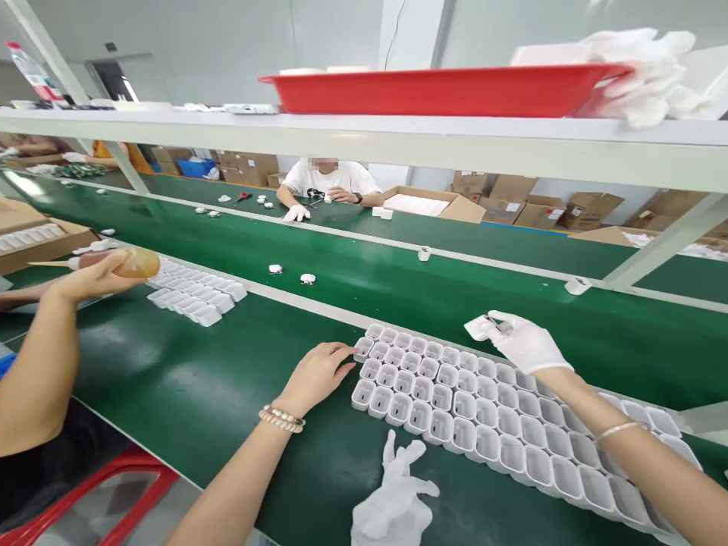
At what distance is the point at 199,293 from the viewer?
541 millimetres

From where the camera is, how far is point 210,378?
50.2 centimetres

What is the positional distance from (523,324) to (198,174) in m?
6.538

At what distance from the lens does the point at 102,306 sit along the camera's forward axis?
551 millimetres

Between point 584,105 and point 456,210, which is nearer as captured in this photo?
point 584,105

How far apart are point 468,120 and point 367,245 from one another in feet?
1.993

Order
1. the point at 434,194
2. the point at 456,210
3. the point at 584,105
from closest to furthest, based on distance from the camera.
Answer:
the point at 584,105, the point at 456,210, the point at 434,194

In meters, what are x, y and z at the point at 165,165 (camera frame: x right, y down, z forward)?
(-4.502, -3.228, 5.208)

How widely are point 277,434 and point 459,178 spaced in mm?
3143

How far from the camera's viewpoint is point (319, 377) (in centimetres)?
33.2

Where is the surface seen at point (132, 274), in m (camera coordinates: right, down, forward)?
(-0.401, 0.003, 0.393)

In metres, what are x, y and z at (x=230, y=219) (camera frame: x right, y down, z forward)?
(-0.605, -0.322, 1.059)

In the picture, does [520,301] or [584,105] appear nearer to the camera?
[584,105]

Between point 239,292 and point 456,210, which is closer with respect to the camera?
point 239,292

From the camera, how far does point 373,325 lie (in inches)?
18.85

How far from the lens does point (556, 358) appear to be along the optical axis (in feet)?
1.100

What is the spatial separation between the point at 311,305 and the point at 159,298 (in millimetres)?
350

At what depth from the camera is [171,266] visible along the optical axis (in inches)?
24.73

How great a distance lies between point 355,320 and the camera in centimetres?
52.0

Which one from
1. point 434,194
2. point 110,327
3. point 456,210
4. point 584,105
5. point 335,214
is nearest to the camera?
point 584,105

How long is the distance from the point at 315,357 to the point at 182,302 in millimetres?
372

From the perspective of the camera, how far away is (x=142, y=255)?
40.0cm

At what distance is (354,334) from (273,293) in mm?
250
